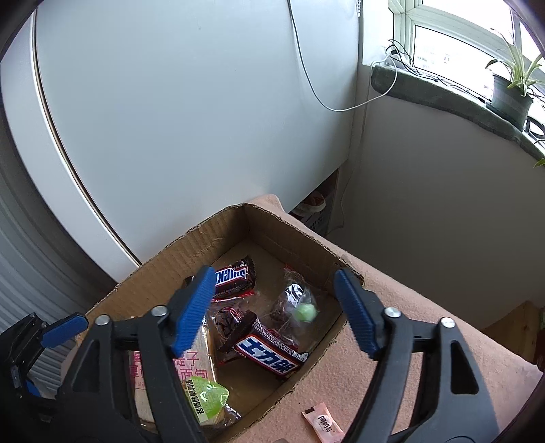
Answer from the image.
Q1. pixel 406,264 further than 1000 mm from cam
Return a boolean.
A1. False

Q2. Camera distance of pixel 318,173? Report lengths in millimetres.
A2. 527

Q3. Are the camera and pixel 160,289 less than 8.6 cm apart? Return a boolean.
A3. False

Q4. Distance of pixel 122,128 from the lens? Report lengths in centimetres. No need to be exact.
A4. 15

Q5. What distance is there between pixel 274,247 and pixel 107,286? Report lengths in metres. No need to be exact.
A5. 0.22

